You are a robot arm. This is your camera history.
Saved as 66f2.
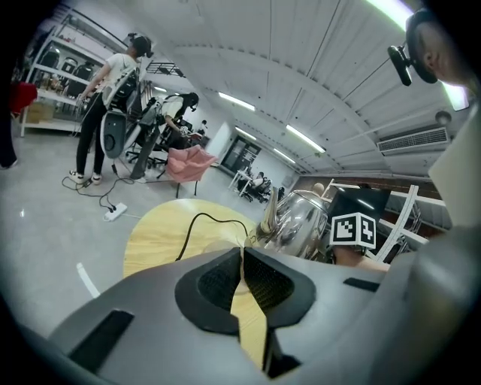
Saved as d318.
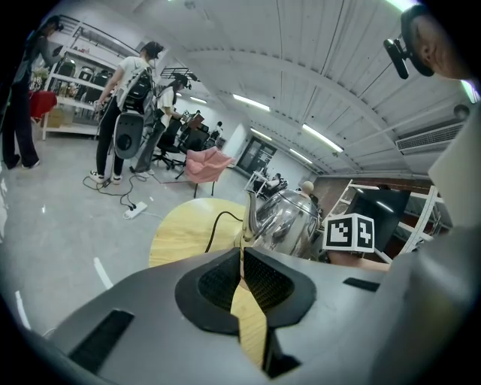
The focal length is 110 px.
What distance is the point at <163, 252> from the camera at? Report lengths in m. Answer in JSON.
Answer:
{"result_m": 0.17}
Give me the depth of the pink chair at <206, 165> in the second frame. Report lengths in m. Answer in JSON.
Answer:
{"result_m": 1.74}
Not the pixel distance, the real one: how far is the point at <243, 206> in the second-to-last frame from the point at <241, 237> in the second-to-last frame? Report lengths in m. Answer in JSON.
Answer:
{"result_m": 2.98}
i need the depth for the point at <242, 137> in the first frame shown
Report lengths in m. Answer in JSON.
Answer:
{"result_m": 4.95}
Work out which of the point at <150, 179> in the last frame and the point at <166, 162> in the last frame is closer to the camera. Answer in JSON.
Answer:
{"result": "point at <150, 179> in the last frame"}
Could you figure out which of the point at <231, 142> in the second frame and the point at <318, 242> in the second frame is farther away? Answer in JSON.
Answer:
{"result": "point at <231, 142> in the second frame"}
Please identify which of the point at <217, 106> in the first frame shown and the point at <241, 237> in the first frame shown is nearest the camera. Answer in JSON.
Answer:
{"result": "point at <241, 237> in the first frame shown"}
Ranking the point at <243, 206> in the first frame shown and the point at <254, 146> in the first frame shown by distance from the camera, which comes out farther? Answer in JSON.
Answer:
{"result": "point at <254, 146> in the first frame shown"}
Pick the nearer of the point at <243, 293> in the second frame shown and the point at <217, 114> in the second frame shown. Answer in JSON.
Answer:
{"result": "point at <243, 293> in the second frame shown"}
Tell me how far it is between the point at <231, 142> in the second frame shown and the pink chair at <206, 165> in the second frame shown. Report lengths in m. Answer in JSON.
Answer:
{"result_m": 3.51}
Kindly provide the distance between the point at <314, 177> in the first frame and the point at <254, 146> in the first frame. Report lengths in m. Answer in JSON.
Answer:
{"result_m": 3.16}
